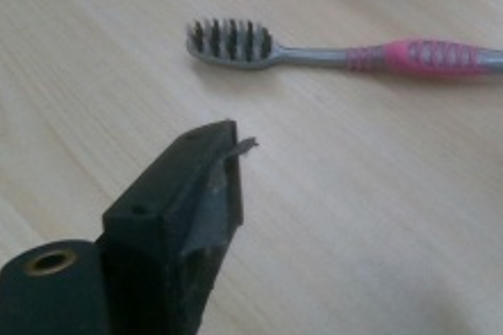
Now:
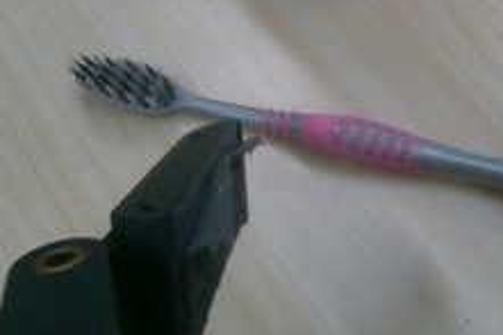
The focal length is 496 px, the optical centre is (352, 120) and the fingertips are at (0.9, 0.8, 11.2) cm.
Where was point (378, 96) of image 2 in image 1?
[435, 30]
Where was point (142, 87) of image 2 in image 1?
[247, 41]
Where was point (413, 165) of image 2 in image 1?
[480, 69]
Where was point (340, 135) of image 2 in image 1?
[416, 55]
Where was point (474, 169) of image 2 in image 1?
out of view
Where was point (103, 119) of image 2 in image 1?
[212, 78]
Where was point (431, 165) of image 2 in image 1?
[494, 68]
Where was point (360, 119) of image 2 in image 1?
[429, 40]
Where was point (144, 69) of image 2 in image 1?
[247, 25]
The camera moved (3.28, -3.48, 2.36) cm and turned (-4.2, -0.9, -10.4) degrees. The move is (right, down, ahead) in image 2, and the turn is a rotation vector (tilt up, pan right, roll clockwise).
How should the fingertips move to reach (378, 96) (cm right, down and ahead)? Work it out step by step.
Match in image 1: (435, 30)
Lens distortion: small
With the camera's turn undone = (435, 30) rotated by (4.2, 0.9, 10.4) degrees = (463, 9)
Disparity in y = 9 - 96 = -87 px
Pixels from centre = 9 - 120 = -111 px
Depth = (focal length × move down - pixels from centre × move ahead) / disparity = (496 × (-3.48) - (-111) × 2.36) / (-87) = (-1726.08 - (-261.96)) / (-87) = -1464.12 / (-87) = 16.8 cm
Right of the camera = (x - centre x) × depth / focal length = (378 - 352) × 16.8 / 496 = 0.9 cm
Down from the camera = (y - centre y) × depth / focal length = (96 - 120) × 16.8 / 496 = -0.8 cm
Offset = (right, down, depth) - fingertips = (0.9, -0.8, 16.8) - (0.9, 0.8, 11.2) = (0.0, -1.6, 5.6) cm
If I closed now, would that point be between the fingertips? no
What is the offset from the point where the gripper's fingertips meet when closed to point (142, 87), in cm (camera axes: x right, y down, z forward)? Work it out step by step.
Match in image 1: (247, 41)
Lens distortion: small
With the camera's turn undone = (247, 41) rotated by (4.2, 0.9, 10.4) degrees = (273, -14)
Disparity in x = 273 - 142 = 131 px
Pixels from centre = 273 - 352 = -79 px
Depth = (focal length × move right - pixels from centre × move ahead) / disparity = (496 × 3.28 - (-79) × 2.36) / 131 = (1626.88 - (-186.44)) / 131 = 1813.32 / 131 = 13.8 cm
Right of the camera = (x - centre x) × depth / focal length = (142 - 352) × 13.8 / 496 = -5.8 cm
Down from the camera = (y - centre y) × depth / focal length = (87 - 120) × 13.8 / 496 = -0.9 cm
Offset = (right, down, depth) - fingertips = (-5.8, -0.9, 13.8) - (0.9, 0.8, 11.2) = (-6.7, -1.7, 2.6) cm
If I closed now, would that point be between the fingertips? no
